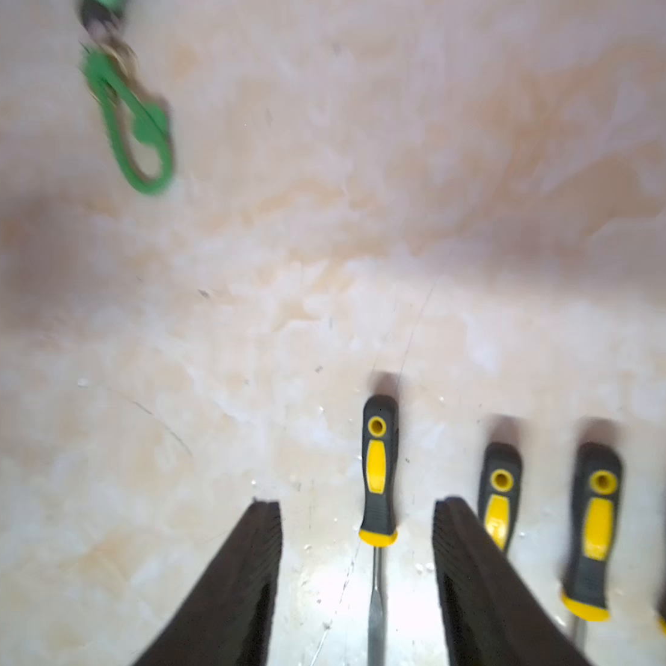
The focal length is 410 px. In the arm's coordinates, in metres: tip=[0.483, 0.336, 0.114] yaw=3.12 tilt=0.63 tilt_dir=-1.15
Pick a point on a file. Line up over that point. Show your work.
File: pixel (378, 479)
Going straight down, the gripper lands at: (414, 441)
Offset right in the picture ≈ -0.014 m
Offset up in the picture ≈ -0.014 m
Picture right, in the arm's axes = (cos(yaw), sin(yaw)) = (cos(3.12), sin(3.12)) = (-1.000, 0.022)
Picture up, in the arm's axes = (-sin(yaw), cos(yaw)) = (-0.022, -1.000)
Move = offset right × picture right + offset up × picture up = -0.014 × (-1.000, 0.022) + (-0.014) × (-0.022, -1.000) = (0.014, 0.014) m
Target = tip + move = (0.483, 0.336) + (0.014, 0.014) = (0.497, 0.350) m
Distance to move = √(0.014² + 0.014²) = 0.01980 m
Already lined up (within 0.02 m)? 0.01980 < 0.02, so yes
